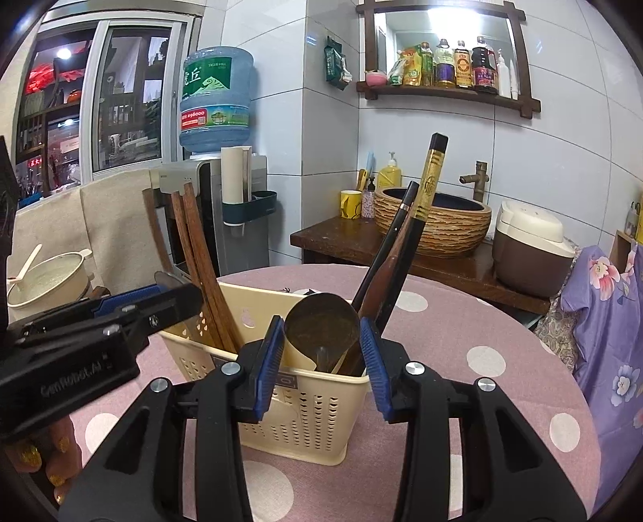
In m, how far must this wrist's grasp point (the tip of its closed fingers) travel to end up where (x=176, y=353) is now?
0.101

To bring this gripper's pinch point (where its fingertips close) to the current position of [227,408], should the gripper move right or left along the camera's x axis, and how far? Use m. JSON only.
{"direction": "left", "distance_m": 0.029}

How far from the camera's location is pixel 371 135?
971 mm

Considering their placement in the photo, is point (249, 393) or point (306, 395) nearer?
point (249, 393)

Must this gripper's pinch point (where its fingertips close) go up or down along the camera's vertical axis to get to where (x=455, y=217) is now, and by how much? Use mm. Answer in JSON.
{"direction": "up", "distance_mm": 140}

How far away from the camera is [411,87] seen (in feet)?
2.364

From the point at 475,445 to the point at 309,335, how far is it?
92mm

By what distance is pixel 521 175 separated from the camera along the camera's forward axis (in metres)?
0.677

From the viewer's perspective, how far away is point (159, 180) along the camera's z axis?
29.72 inches

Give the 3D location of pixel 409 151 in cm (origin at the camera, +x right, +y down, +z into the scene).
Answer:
(35.9, -44.6, 90.7)

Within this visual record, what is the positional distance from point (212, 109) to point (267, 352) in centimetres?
79.1

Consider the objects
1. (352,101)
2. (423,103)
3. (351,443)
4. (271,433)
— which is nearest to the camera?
(271,433)

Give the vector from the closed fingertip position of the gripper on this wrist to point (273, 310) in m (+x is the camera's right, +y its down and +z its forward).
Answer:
(-0.038, 0.003, 0.057)

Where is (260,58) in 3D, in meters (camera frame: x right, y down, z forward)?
(-0.228, -0.744, 0.672)

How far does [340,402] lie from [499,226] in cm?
55.5

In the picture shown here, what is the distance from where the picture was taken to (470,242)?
1.903 feet

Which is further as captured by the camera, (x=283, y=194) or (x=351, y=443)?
(x=283, y=194)

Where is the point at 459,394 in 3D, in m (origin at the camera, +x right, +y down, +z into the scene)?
(0.048, 0.047, 0.067)

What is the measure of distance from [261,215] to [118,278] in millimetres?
628

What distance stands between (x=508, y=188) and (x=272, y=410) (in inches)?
40.31

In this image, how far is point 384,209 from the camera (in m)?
0.652

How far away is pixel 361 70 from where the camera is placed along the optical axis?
0.851 metres

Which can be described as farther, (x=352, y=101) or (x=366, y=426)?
(x=352, y=101)

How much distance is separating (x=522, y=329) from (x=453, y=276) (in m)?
0.224

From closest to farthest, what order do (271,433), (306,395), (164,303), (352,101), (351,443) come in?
(164,303)
(306,395)
(271,433)
(351,443)
(352,101)

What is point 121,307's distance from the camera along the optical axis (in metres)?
0.081

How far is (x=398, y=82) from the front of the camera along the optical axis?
28.88 inches
